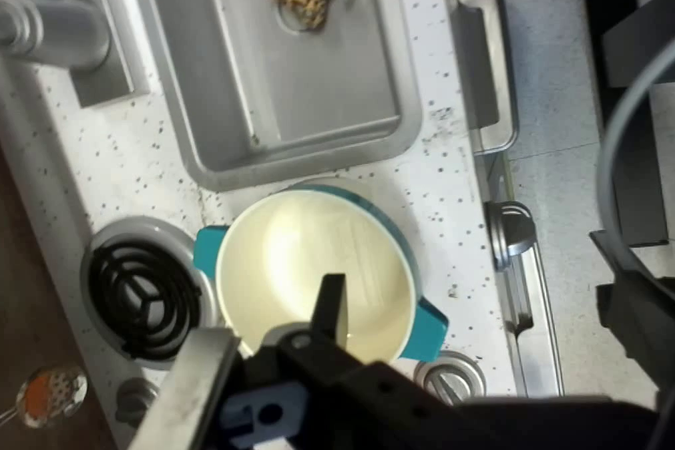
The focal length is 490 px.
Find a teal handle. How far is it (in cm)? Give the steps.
Pixel: (427, 336)
Edges: (418, 360), (435, 307)
Size in pixels = √((435 − 418)² + (360 − 307)²) = 56 px
True size ≈ 3.8 cm
Distance from the camera = focal length × true size ÷ size in pixels = 490 × 3.8 ÷ 56 = 33.2 cm
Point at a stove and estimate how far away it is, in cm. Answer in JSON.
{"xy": [148, 296], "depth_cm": 39.6}
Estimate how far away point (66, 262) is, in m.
0.43
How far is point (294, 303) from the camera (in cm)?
33.9
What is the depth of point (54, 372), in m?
0.41
